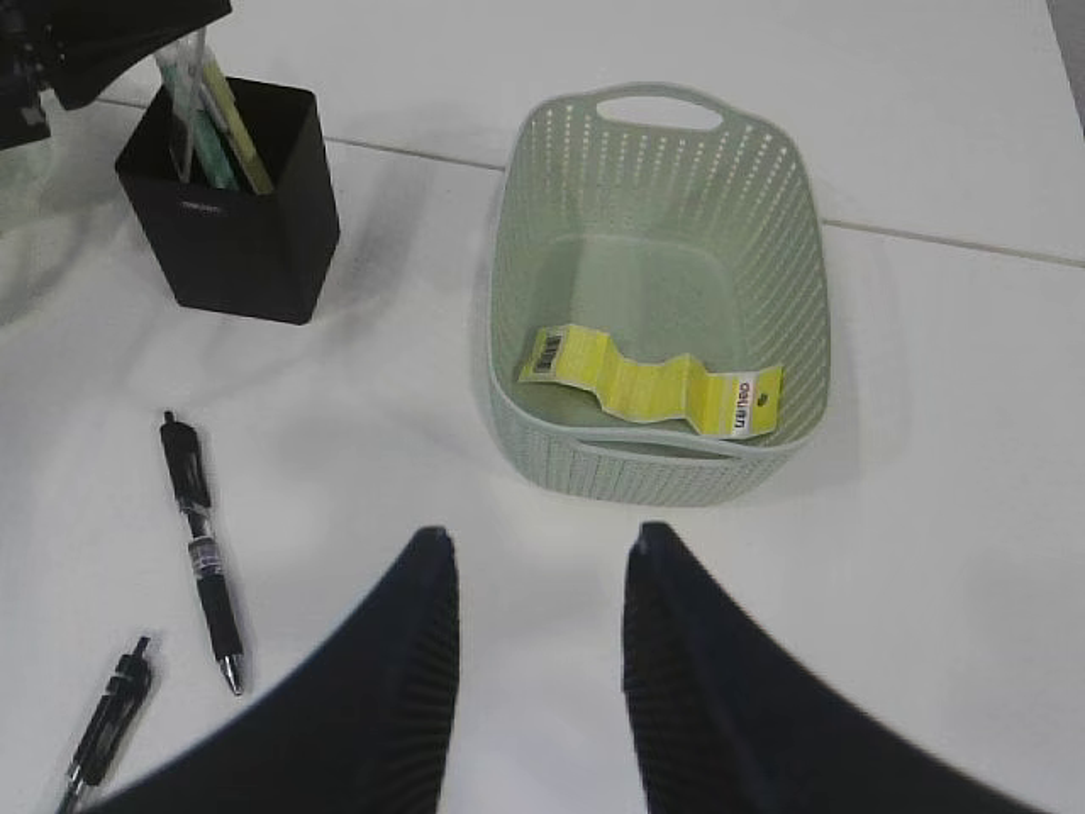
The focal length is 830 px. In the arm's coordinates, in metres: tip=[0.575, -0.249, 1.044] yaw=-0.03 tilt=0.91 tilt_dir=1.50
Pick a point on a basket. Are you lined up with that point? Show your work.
Basket: at (668, 238)
Where the gripper would land if it went straight down: (493, 722)
Error right in the image ≈ 0.104 m
Error up in the image ≈ 0.273 m
Image right, in the arm's axes = (cos(yaw), sin(yaw)) = (cos(-0.03), sin(-0.03)) = (1.000, -0.030)
Image up, in the arm's axes = (-sin(yaw), cos(yaw)) = (0.030, 1.000)
Move = error right × image right + error up × image up = 0.104 × (1.000, -0.030) + 0.273 × (0.030, 1.000) = (0.112, 0.270) m
New position = tip + move = (0.575, -0.249) + (0.112, 0.270) = (0.687, 0.021) m
Distance to move = √(0.112² + 0.270²) = 0.292 m
Lined up (within 0.02 m)? 0.292 ≥ 0.02, so no
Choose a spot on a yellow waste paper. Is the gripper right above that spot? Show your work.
Yellow waste paper: at (724, 406)
Where the gripper would land if it went straight down: (493, 722)
Error right in the image ≈ 0.119 m
Error up in the image ≈ 0.153 m
Image right, in the arm's axes = (cos(yaw), sin(yaw)) = (cos(-0.03), sin(-0.03)) = (1.000, -0.030)
Image up, in the arm's axes = (-sin(yaw), cos(yaw)) = (0.030, 1.000)
Move = error right × image right + error up × image up = 0.119 × (1.000, -0.030) + 0.153 × (0.030, 1.000) = (0.124, 0.149) m
New position = tip + move = (0.575, -0.249) + (0.124, 0.149) = (0.699, -0.100) m
Distance to move = √(0.124² + 0.149²) = 0.194 m
Lined up (within 0.02 m)? 0.194 ≥ 0.02, so no
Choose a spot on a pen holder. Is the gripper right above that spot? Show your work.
Pen holder: at (239, 253)
Where the gripper would land if it went straight down: (493, 722)
Error right in the image ≈ -0.129 m
Error up in the image ≈ 0.214 m
Image right, in the arm's axes = (cos(yaw), sin(yaw)) = (cos(-0.03), sin(-0.03)) = (1.000, -0.030)
Image up, in the arm's axes = (-sin(yaw), cos(yaw)) = (0.030, 1.000)
Move = error right × image right + error up × image up = -0.129 × (1.000, -0.030) + 0.214 × (0.030, 1.000) = (-0.123, 0.218) m
New position = tip + move = (0.575, -0.249) + (-0.123, 0.218) = (0.452, -0.031) m
Distance to move = √((-0.123)² + 0.218²) = 0.250 m
Lined up (within 0.02 m)? 0.250 ≥ 0.02, so no
